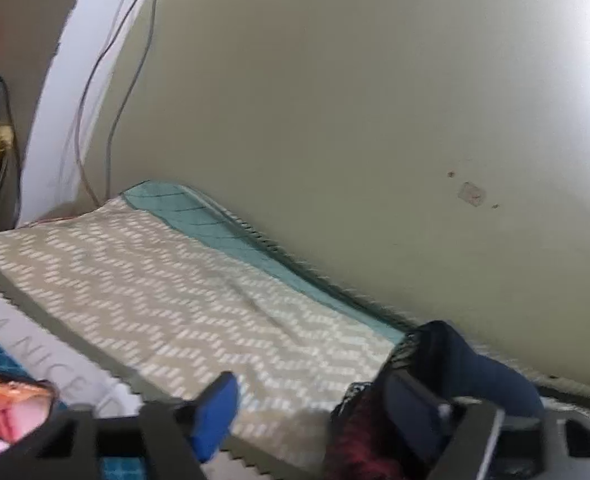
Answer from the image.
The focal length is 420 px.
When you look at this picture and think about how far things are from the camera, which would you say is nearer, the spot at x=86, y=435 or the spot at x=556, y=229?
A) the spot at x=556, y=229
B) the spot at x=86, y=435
B) the spot at x=86, y=435
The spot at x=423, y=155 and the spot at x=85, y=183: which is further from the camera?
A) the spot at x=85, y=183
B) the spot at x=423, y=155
A) the spot at x=85, y=183
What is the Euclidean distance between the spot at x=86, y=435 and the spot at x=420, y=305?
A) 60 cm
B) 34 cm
A) 60 cm
